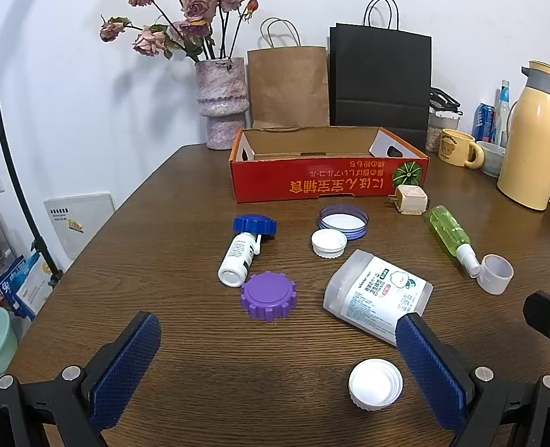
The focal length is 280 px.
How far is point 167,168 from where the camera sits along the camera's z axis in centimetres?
61.2

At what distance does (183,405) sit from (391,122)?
70.6 centimetres

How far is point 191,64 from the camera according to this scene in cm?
67.6

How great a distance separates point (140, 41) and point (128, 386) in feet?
2.056

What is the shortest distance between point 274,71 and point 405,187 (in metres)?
0.457

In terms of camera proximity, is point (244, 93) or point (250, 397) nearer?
point (250, 397)

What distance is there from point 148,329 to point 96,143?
3.158 feet

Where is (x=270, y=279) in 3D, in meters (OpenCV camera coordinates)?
(-0.004, 0.054, 0.266)

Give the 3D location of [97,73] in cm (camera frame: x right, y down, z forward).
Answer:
(-57.4, -49.1, 66.8)

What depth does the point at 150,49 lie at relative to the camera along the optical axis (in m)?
0.472

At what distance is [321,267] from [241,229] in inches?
4.00

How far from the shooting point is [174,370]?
0.650 ft

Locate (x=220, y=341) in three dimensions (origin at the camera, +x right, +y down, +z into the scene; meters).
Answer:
(-0.048, 0.103, 0.226)

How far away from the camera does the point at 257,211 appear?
16.38 inches

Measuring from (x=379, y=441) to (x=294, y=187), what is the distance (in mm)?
357

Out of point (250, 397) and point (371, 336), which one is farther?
point (371, 336)

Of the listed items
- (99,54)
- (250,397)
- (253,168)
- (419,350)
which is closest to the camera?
(419,350)

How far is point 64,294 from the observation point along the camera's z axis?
26.8 centimetres

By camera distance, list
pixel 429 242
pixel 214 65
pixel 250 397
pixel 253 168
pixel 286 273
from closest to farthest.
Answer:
pixel 250 397 → pixel 286 273 → pixel 429 242 → pixel 253 168 → pixel 214 65

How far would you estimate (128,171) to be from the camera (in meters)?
0.856

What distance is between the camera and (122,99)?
72.3cm

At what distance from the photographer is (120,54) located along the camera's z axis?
0.643 metres

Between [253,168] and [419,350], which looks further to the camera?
[253,168]
